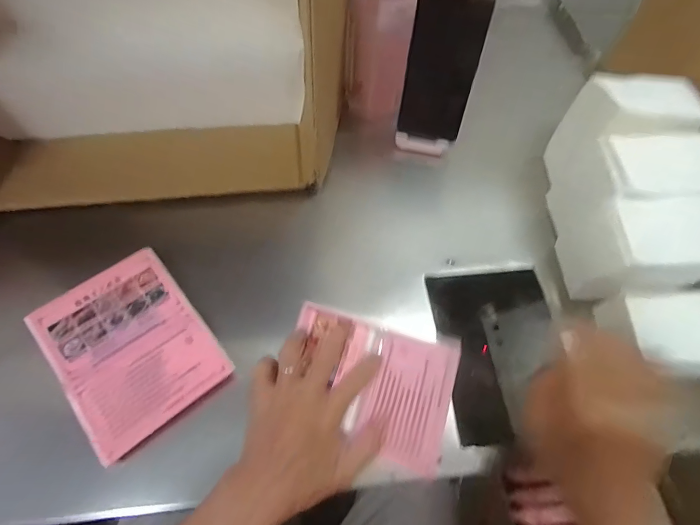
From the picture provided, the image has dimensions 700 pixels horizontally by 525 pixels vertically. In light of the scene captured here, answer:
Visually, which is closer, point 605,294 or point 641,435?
point 641,435

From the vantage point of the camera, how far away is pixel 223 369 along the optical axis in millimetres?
363

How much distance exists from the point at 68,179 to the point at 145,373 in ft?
0.899

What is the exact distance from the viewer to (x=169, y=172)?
0.548m

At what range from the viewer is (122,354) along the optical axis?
369mm

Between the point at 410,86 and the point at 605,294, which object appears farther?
the point at 410,86

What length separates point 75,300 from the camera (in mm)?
384

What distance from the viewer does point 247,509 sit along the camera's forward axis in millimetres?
302

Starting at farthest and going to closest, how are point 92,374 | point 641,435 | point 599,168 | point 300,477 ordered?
point 599,168
point 92,374
point 300,477
point 641,435

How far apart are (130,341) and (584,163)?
0.491 metres

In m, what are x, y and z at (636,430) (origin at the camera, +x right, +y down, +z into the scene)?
(0.179, 0.105, 0.253)

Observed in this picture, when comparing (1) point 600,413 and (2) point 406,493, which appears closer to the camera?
(1) point 600,413

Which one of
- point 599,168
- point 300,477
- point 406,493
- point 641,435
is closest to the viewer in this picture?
point 641,435

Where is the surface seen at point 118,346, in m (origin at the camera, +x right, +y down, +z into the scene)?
(-0.217, 0.079, 0.373)

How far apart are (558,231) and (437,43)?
0.247m

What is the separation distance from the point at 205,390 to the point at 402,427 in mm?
180

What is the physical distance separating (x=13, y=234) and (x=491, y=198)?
634mm

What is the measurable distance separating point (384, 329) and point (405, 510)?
0.901 ft

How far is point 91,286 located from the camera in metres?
0.394

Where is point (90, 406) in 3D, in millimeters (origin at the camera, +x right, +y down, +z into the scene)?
(-227, 126, 347)

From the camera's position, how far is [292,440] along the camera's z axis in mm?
324

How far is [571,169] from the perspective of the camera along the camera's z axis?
17.71 inches

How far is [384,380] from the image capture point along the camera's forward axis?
0.381m
